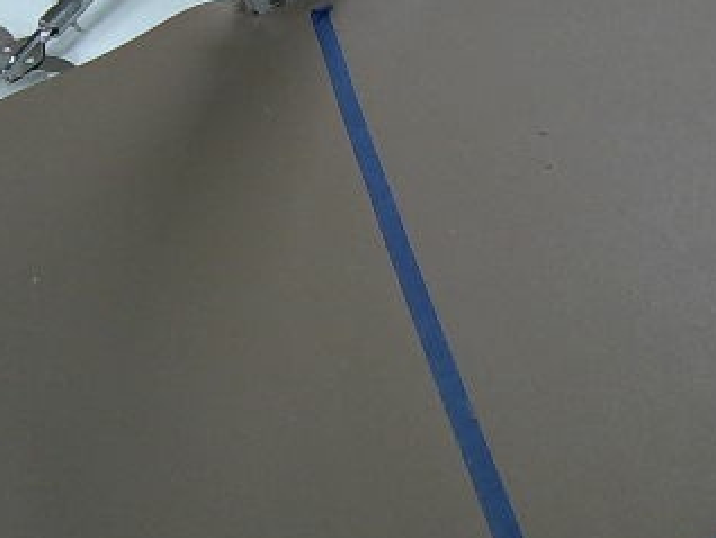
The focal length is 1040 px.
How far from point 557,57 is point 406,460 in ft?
0.707

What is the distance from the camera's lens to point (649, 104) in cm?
45.2

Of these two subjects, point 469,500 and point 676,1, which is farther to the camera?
point 676,1

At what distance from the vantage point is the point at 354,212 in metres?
0.474

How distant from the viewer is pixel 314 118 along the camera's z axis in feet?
1.711

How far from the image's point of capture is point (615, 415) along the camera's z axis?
369mm

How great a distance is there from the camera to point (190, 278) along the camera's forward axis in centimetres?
48.4

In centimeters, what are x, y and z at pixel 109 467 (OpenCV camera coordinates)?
(-10.0, 8.0, 43.5)

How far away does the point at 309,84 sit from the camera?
53.8 cm

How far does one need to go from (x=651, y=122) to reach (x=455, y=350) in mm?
137

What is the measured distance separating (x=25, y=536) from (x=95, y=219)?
167 millimetres

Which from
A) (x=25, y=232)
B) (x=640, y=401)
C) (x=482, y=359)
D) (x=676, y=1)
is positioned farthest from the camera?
(x=25, y=232)

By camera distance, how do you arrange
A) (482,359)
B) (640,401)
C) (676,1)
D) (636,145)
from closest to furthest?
1. (640,401)
2. (482,359)
3. (636,145)
4. (676,1)

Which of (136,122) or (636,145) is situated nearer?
(636,145)

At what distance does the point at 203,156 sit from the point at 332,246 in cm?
10.4

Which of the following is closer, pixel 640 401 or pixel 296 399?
pixel 640 401

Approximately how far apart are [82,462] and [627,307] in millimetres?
231

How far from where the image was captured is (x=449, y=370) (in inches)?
15.98

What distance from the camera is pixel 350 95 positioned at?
52.3 cm

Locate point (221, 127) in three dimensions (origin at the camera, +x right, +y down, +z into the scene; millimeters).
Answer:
(-69, -73, 542)

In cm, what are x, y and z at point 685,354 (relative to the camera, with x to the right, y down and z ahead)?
(12.1, 3.2, 37.4)

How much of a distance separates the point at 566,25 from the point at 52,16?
0.470 metres

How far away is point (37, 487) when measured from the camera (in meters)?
0.441
